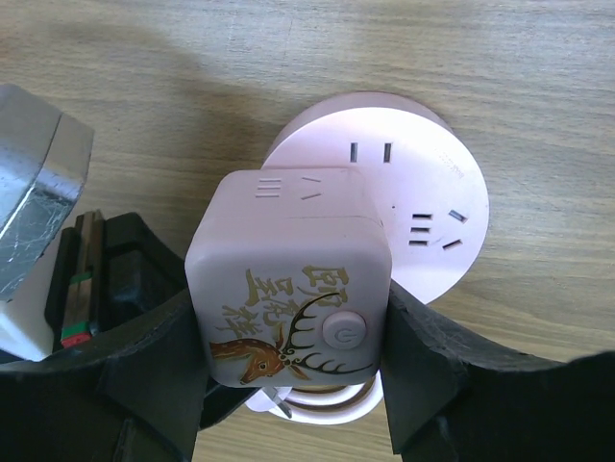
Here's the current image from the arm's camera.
**Question:** What distance separates the cube plug near (288, 260) from the camera in metres? Just the number.
**Answer:** 0.102

**Question:** What distance separates the round pink socket near (423, 192) from the camera in metres? Just the number.
**Answer:** 0.153

**Question:** What distance separates the spot at (80, 204) from the camera in metres? Just the number.
**Answer:** 0.223

**Question:** What distance separates the spot at (378, 399) from the camera in metres? Just the number.
**Answer:** 0.229

**Question:** What distance separates the spot at (191, 395) from the camera in metres? Just the number.
**Answer:** 0.112

